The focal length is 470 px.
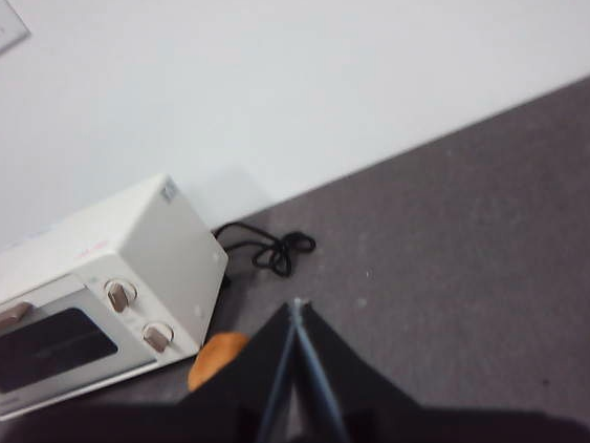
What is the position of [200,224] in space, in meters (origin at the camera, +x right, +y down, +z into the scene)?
(-0.143, 0.004, 0.717)

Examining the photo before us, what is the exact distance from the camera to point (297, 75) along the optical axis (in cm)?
77.7

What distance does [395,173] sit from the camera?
787 millimetres

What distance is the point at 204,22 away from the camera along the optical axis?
0.744 meters

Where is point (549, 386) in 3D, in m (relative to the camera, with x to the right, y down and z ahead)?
(0.208, 0.135, 0.386)

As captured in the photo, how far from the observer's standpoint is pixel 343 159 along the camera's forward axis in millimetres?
856

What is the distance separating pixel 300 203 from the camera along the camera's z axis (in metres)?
0.869

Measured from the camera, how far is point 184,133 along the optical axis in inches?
33.48

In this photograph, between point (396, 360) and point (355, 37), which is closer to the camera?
point (396, 360)

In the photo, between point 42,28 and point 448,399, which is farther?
point 42,28

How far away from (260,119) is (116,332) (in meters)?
0.425

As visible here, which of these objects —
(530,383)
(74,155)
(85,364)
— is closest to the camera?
(530,383)

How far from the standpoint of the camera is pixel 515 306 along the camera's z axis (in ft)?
1.521

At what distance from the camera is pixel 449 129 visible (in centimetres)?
80.9

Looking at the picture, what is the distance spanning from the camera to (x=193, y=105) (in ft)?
2.689

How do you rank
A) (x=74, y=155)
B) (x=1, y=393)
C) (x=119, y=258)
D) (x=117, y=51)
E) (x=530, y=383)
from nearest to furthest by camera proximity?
1. (x=530, y=383)
2. (x=119, y=258)
3. (x=1, y=393)
4. (x=117, y=51)
5. (x=74, y=155)

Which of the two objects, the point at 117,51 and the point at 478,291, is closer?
the point at 478,291

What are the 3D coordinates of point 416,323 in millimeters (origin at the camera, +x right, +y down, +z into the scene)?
(130, 109, 505)

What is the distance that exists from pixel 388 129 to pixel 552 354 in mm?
497

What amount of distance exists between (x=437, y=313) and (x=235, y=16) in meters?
0.535

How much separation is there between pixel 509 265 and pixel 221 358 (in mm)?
331

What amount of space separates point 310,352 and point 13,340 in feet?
2.100

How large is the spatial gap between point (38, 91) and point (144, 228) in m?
0.425
